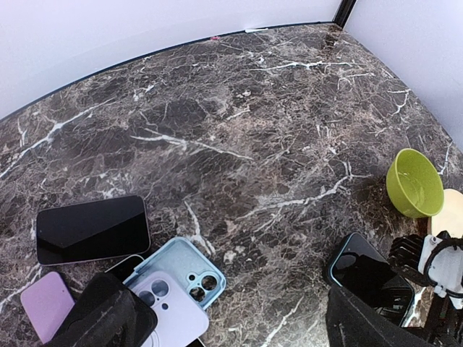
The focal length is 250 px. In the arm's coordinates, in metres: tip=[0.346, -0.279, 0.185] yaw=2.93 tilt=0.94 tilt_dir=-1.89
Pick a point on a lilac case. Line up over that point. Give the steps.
Lilac case: at (179, 319)
Where the gripper would land: (210, 304)
Gap right in the image: about -0.028 m
Gap up in the image: about -0.015 m
Image right, in the arm's axes = (cos(yaw), sin(yaw)) = (cos(2.93), sin(2.93)) = (-0.978, 0.210)
Image up, in the arm's axes = (-sin(yaw), cos(yaw)) = (-0.210, -0.978)
Move = gap right * image right + gap up * image up = -0.028 * (-0.978, 0.210) + (-0.015) * (-0.210, -0.978) = (0.031, 0.009) m
New position = tip + move = (0.346, -0.279) + (0.031, 0.009) = (0.377, -0.270) m
Length of the move = sqrt(0.031^2 + 0.009^2) = 0.032 m
Lined up before moving (within 0.02 m)? 0.032 >= 0.02, so no
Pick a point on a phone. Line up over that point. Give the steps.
Phone: at (367, 277)
Where the gripper would land: (210, 304)
Gap right in the image: about 0.191 m
Gap up in the image: about 0.014 m
Image right, in the arm's axes = (cos(yaw), sin(yaw)) = (cos(2.93), sin(2.93)) = (-0.978, 0.210)
Image up, in the arm's axes = (-sin(yaw), cos(yaw)) = (-0.210, -0.978)
Move = gap right * image right + gap up * image up = 0.191 * (-0.978, 0.210) + 0.014 * (-0.210, -0.978) = (-0.190, 0.026) m
New position = tip + move = (0.346, -0.279) + (-0.190, 0.026) = (0.156, -0.253) m
Length of the move = sqrt((-0.190)^2 + 0.026^2) = 0.192 m
Lined up before moving (within 0.02 m)? 0.192 >= 0.02, so no
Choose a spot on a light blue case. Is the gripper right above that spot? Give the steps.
Light blue case: at (189, 266)
Where the gripper would land: (210, 304)
Gap right in the image: about -0.021 m
Gap up in the image: about 0.039 m
Image right, in the arm's axes = (cos(yaw), sin(yaw)) = (cos(2.93), sin(2.93)) = (-0.978, 0.210)
Image up, in the arm's axes = (-sin(yaw), cos(yaw)) = (-0.210, -0.978)
Move = gap right * image right + gap up * image up = -0.021 * (-0.978, 0.210) + 0.039 * (-0.210, -0.978) = (0.012, -0.043) m
New position = tip + move = (0.346, -0.279) + (0.012, -0.043) = (0.358, -0.322) m
Length of the move = sqrt(0.012^2 + (-0.043)^2) = 0.045 m
Lined up (within 0.02 m)? 0.045 >= 0.02, so no
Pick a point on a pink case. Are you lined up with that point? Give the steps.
Pink case: at (45, 303)
Where the gripper would land: (210, 304)
Gap right in the image: about -0.188 m
Gap up in the image: about -0.023 m
Image right, in the arm's axes = (cos(yaw), sin(yaw)) = (cos(2.93), sin(2.93)) = (-0.978, 0.210)
Image up, in the arm's axes = (-sin(yaw), cos(yaw)) = (-0.210, -0.978)
Move = gap right * image right + gap up * image up = -0.188 * (-0.978, 0.210) + (-0.023) * (-0.210, -0.978) = (0.189, -0.017) m
New position = tip + move = (0.346, -0.279) + (0.189, -0.017) = (0.535, -0.296) m
Length of the move = sqrt(0.189^2 + (-0.017)^2) = 0.190 m
Lined up (within 0.02 m)? 0.190 >= 0.02, so no
